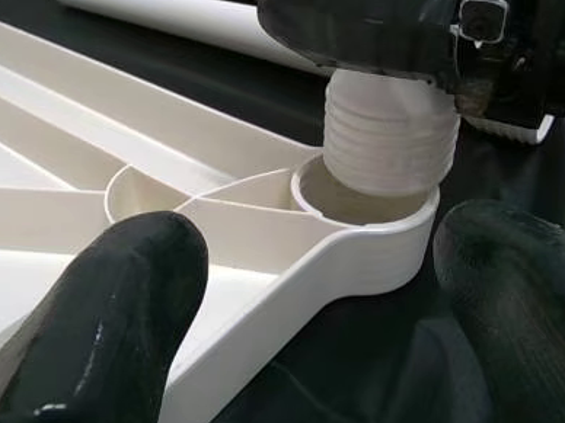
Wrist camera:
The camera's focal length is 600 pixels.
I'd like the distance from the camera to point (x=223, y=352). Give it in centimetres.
16.2 centimetres
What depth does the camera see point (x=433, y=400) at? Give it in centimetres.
18.4 centimetres
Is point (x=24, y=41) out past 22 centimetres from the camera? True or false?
true
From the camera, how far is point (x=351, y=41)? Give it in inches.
6.2 inches
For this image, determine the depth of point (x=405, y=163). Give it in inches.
7.5 inches
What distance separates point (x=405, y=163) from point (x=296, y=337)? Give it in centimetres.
6.9 centimetres
